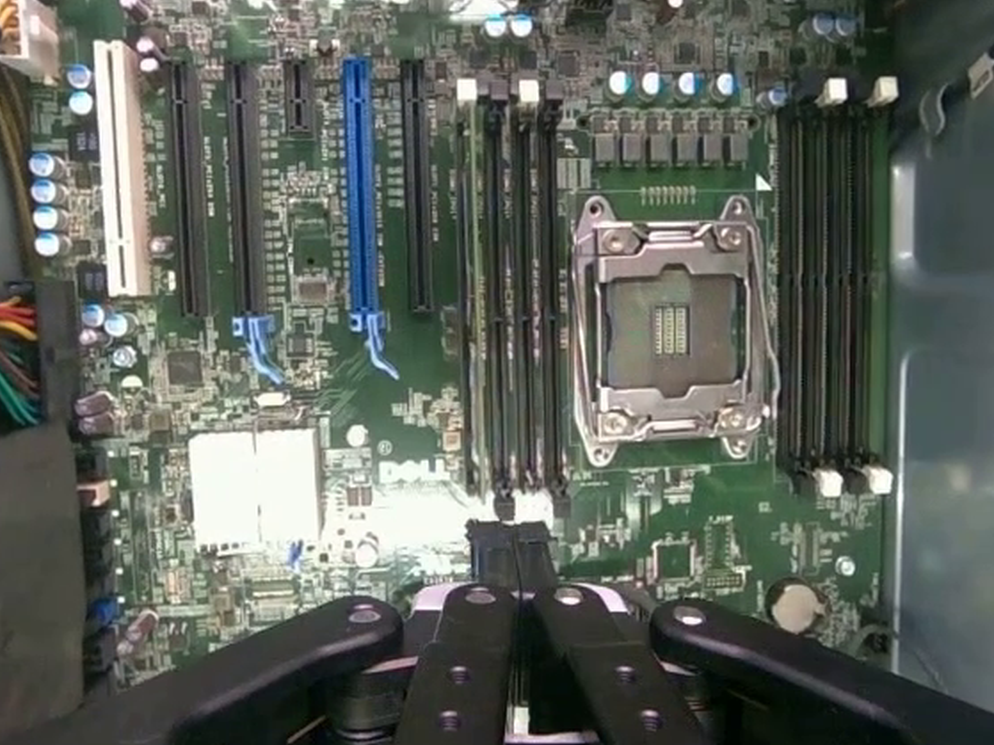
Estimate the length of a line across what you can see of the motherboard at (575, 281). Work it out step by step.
Actual span ≈ 30.3 cm
Endpoints: (83, 307), (884, 265)
Span in pixels = √((884 − 83)² + (307 − 265)²) = 802 px
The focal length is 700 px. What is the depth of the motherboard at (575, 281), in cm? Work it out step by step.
Depth = focal length × actual span / span in pixels = 700 × 30.3 / 802 = 26.4 cm
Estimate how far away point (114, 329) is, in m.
0.246
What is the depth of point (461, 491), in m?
0.269
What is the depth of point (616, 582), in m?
0.278
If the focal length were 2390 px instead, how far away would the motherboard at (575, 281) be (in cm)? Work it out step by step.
Depth = focal length × actual span / span in pixels = 2390 × 30.3 / 802 = 90.3 cm
